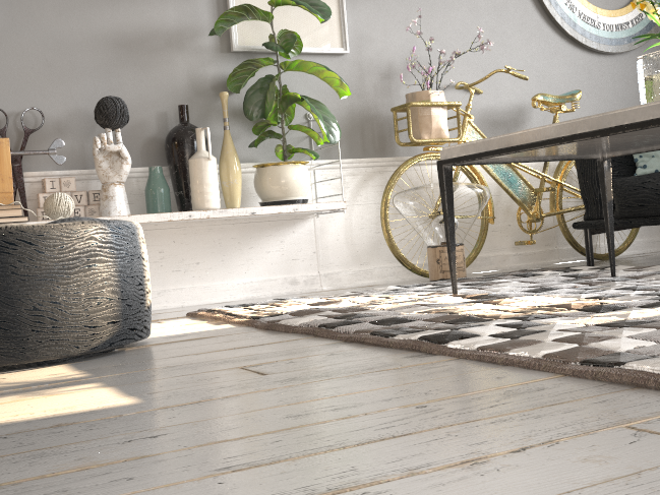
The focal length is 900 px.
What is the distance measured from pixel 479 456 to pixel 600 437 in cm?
15

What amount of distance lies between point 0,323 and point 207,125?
6.49ft

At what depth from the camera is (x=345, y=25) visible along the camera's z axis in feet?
13.8

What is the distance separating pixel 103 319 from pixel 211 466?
123 centimetres

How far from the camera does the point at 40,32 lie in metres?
3.62

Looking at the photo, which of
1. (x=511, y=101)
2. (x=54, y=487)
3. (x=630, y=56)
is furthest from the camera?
(x=630, y=56)

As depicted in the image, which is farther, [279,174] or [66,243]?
[279,174]

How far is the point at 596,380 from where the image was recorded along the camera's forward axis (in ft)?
4.54

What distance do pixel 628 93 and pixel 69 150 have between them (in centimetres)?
309

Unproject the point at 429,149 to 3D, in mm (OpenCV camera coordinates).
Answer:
(463, -454, 4157)

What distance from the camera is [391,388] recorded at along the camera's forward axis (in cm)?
146

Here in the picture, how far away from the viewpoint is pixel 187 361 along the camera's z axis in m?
2.03

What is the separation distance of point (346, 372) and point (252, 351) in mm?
501

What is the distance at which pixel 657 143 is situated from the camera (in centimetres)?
282

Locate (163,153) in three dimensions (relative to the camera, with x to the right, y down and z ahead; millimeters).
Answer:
(-706, -397, 3831)

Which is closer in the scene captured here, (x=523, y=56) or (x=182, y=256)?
(x=182, y=256)

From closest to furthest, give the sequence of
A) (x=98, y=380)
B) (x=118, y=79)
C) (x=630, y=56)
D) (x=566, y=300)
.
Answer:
1. (x=98, y=380)
2. (x=566, y=300)
3. (x=118, y=79)
4. (x=630, y=56)

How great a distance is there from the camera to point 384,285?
4.15 metres

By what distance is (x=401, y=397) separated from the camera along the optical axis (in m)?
1.38

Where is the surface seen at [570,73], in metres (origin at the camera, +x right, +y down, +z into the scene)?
(1.30, -0.94, 4.82)

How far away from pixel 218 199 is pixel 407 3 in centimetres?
150

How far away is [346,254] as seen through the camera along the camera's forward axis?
420 cm
